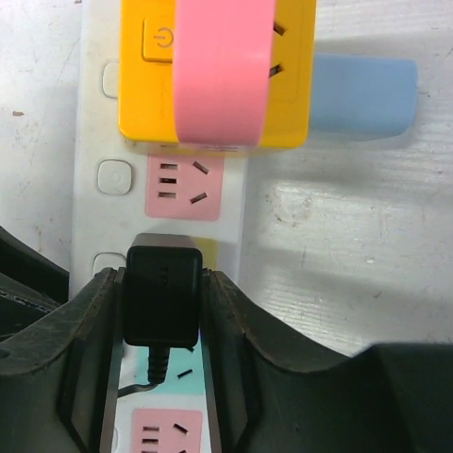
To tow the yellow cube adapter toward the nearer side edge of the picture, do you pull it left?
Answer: yes
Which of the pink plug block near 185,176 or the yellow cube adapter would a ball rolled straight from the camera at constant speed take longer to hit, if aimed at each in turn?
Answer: the pink plug block
